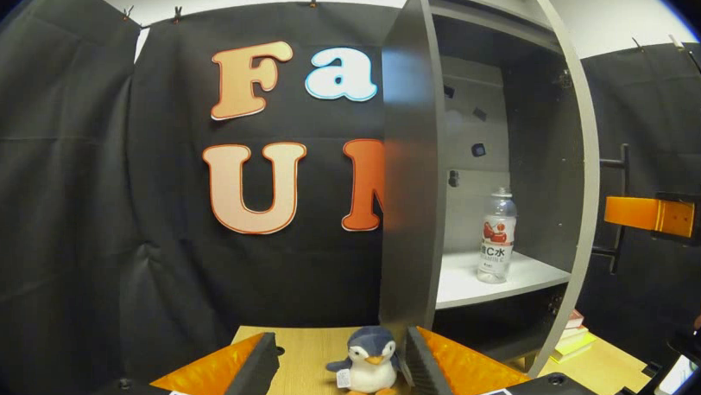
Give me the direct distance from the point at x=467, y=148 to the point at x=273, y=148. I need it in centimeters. Approximately 56.5 centimeters.
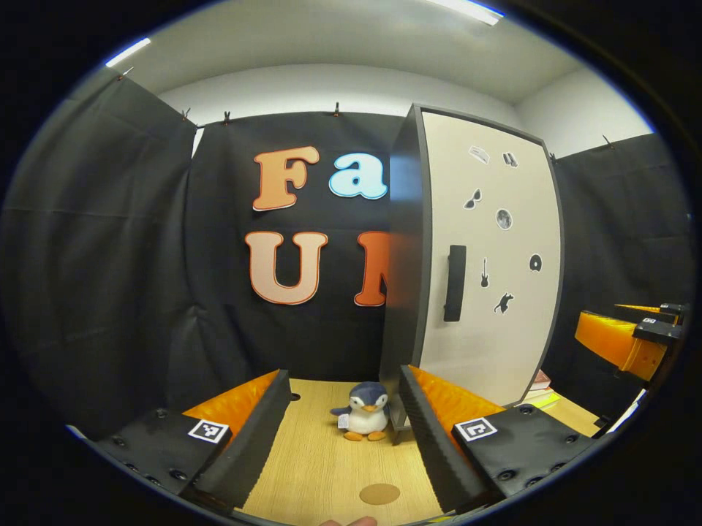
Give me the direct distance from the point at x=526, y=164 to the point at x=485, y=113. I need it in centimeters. Approximately 124.6 centimeters.
